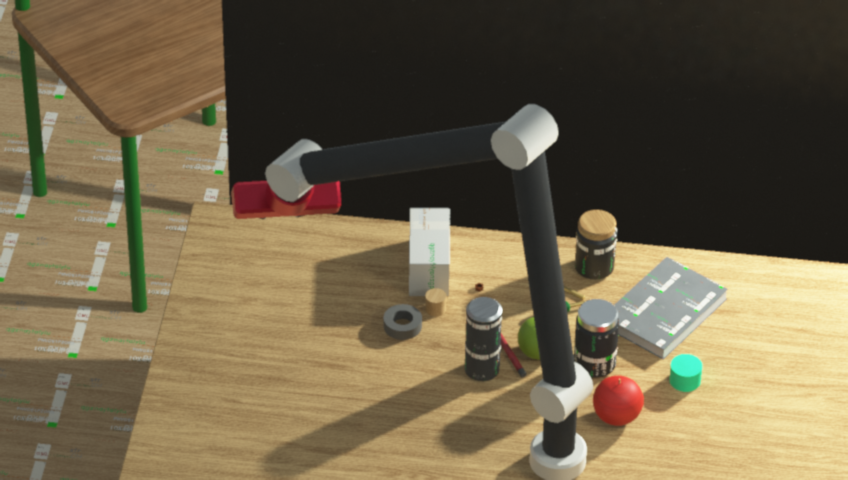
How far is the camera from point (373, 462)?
477.9cm

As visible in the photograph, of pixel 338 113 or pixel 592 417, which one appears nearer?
pixel 592 417

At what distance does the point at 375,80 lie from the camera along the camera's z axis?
5.414m

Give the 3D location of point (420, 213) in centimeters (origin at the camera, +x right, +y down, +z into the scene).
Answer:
(-0.5, -4.1, 507.2)

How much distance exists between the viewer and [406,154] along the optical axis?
4504mm

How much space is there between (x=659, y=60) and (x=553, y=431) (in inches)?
33.52

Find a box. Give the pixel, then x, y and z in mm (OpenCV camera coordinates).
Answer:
(429, 250), at (8, 16, 5011)

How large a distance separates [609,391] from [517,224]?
84.1cm

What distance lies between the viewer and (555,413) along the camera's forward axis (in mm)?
4659

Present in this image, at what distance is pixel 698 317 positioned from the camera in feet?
16.332

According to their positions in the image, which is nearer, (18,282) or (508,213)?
(508,213)

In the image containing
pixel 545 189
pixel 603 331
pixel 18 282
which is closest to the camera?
pixel 545 189

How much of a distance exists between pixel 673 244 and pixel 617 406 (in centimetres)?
83.4

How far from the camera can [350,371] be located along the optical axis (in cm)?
491.5

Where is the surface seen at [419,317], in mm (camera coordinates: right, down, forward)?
(-7, 118, 4974)

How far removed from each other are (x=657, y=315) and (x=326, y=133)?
80.0cm

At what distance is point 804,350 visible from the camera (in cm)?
495.8

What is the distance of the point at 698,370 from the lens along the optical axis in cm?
487.8

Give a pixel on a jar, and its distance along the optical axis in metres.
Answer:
(595, 245), 5.009 metres
